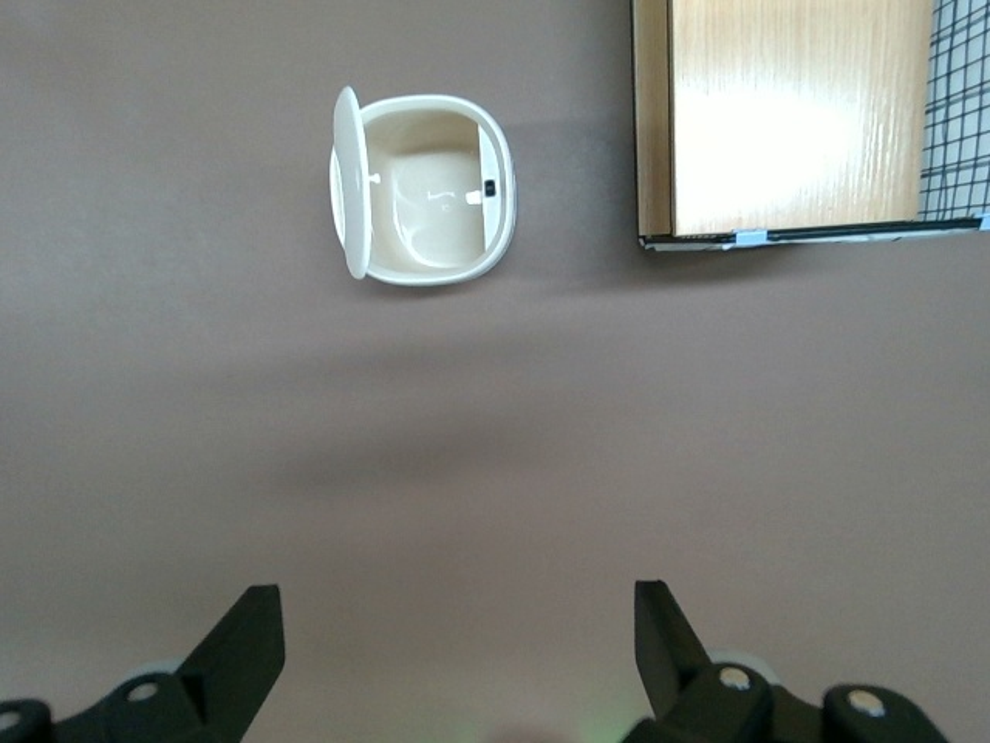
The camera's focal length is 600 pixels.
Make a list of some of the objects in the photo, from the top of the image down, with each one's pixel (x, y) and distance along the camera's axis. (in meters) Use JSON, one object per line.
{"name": "wooden box", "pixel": [758, 116], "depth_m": 0.374}
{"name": "white trash can", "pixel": [423, 188], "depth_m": 0.547}

